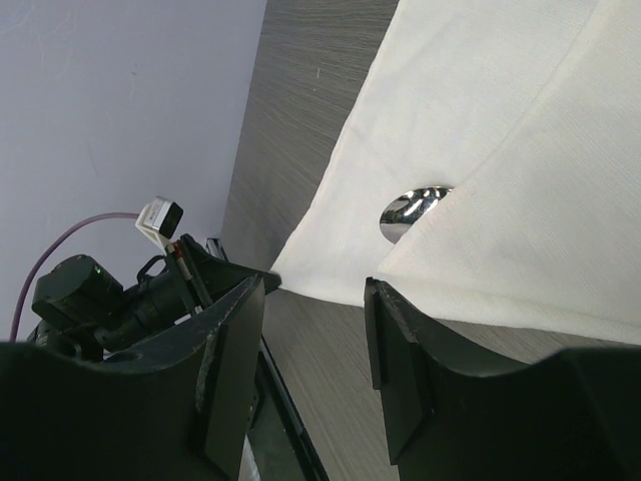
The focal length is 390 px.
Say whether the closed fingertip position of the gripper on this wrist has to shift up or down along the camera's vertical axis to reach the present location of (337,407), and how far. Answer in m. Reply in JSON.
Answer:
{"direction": "down", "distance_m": 0.136}

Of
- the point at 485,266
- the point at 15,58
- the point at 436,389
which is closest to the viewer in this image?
the point at 436,389

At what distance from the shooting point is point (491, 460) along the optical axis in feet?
0.17

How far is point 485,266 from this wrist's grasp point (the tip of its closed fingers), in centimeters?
12.6

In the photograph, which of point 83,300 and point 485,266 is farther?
point 83,300

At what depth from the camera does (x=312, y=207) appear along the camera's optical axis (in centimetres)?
42.1

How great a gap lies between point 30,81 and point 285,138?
16.01 inches

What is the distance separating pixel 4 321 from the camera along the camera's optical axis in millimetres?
723

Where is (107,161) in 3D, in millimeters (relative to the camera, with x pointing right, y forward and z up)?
(-368, 667, 134)

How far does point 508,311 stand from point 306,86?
343mm

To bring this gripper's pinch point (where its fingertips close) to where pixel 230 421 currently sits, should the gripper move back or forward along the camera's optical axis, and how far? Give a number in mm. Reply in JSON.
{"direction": "back", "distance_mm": 51}

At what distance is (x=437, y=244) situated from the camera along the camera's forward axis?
0.856 feet

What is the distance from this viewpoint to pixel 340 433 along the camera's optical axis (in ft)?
1.15

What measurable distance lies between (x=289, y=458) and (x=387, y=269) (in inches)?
10.82

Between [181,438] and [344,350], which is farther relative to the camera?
[344,350]

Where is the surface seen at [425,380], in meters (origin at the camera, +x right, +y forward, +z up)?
(0.018, 0.070, -0.025)

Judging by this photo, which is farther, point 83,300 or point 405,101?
point 83,300

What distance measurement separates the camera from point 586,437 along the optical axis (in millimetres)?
33

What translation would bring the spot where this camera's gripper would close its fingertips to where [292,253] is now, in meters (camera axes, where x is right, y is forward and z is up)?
(-0.031, 0.306, 0.003)

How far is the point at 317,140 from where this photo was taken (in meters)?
0.42

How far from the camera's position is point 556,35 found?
0.20m

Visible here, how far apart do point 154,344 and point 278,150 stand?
0.46 m

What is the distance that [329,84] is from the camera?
1.333 ft

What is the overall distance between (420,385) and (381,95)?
0.29 m

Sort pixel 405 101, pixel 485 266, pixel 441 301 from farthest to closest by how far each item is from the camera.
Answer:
pixel 405 101 → pixel 441 301 → pixel 485 266

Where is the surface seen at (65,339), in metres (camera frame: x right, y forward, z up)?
(-0.263, 0.399, -0.102)

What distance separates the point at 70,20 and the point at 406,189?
573 mm
